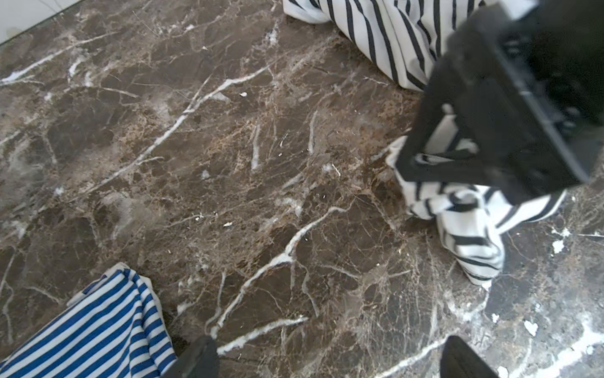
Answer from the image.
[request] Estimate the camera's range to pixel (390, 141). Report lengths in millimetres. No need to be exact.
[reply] Looks like 249 mm.
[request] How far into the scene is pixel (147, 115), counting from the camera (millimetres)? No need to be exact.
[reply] 296 mm, roughly.
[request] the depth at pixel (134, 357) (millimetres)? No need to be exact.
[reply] 204 mm.
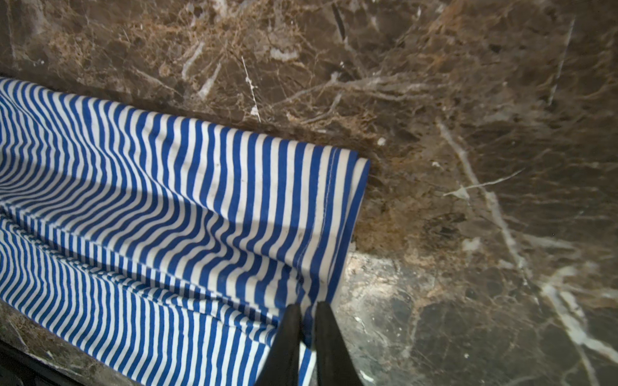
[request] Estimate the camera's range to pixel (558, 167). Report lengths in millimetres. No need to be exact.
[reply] Looks like 98 mm.
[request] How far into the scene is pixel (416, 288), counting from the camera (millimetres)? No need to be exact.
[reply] 124 mm, roughly.
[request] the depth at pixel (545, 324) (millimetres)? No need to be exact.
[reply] 111 mm.
